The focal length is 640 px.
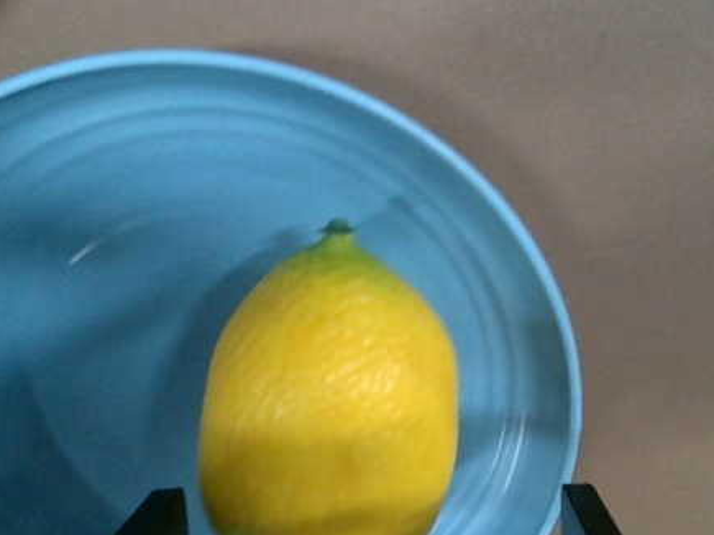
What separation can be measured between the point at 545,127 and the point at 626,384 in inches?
3.33

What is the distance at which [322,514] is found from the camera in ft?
0.440

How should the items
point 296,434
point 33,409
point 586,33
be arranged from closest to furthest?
1. point 296,434
2. point 586,33
3. point 33,409

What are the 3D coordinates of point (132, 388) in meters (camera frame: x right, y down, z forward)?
(-0.064, 0.034, 0.188)

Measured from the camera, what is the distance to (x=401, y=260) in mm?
171

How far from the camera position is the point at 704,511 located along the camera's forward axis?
204mm

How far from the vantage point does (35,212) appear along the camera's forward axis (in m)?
0.167

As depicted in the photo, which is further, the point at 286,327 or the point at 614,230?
the point at 614,230

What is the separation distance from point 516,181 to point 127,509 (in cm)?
15.2

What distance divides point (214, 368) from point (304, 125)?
0.062 meters

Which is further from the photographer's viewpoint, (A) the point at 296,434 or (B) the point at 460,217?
(B) the point at 460,217

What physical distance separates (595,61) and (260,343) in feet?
0.362

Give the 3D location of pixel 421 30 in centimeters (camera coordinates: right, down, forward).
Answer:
(1.6, -6.0, 15.9)

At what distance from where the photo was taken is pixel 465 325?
17.5 cm

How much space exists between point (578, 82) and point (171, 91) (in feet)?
0.334

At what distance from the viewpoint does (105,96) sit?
0.151 m

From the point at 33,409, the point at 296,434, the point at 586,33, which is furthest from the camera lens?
the point at 33,409

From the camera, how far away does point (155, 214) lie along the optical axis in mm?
169

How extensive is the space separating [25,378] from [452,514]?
0.130m

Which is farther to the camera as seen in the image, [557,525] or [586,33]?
[557,525]

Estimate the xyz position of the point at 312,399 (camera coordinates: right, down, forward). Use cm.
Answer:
(-0.9, 2.7, 13.1)

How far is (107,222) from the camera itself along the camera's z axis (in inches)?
6.72

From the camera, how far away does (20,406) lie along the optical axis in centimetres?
18.8
